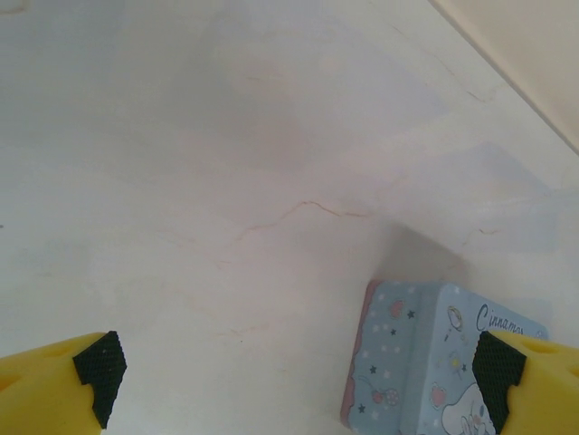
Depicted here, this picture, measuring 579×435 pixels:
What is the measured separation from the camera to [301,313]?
277 millimetres

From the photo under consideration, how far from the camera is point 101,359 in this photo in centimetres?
8.6

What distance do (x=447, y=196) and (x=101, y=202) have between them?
1.116ft

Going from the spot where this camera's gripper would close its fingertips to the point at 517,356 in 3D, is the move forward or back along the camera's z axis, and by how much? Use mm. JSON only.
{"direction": "back", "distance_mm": 17}

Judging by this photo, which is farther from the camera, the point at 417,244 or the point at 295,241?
the point at 417,244

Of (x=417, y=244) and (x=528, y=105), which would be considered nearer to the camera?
(x=417, y=244)

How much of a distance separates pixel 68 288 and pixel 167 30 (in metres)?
0.178

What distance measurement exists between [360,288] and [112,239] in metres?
0.202

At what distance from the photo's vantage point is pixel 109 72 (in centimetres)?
22.0

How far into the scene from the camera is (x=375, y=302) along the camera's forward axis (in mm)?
301

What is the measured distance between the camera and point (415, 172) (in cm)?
36.8

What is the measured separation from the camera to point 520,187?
48.7 cm

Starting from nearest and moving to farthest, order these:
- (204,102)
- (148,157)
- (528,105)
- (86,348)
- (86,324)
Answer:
(86,348)
(86,324)
(148,157)
(204,102)
(528,105)

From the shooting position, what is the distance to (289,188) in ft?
0.928

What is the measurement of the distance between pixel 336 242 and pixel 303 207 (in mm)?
44

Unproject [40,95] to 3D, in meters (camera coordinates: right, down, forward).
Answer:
(-0.141, -0.068, 0.199)

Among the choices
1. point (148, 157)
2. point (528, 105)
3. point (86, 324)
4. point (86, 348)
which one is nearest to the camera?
point (86, 348)

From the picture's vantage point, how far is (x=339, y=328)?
0.295 meters

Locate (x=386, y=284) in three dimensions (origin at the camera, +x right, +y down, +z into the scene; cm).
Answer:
(8.2, 5.8, 30.1)

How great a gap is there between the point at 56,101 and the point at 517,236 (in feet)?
1.699

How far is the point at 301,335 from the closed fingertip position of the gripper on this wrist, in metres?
0.191

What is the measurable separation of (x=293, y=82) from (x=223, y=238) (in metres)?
0.144

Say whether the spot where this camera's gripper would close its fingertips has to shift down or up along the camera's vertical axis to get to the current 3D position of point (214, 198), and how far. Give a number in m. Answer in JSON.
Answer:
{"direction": "up", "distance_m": 0.047}

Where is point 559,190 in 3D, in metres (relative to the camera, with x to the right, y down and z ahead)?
(0.422, -0.039, 0.552)

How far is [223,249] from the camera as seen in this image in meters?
0.248

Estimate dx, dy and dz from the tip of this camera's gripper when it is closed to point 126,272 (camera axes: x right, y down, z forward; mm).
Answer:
(-101, 0, 120)

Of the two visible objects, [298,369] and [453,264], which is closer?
[298,369]
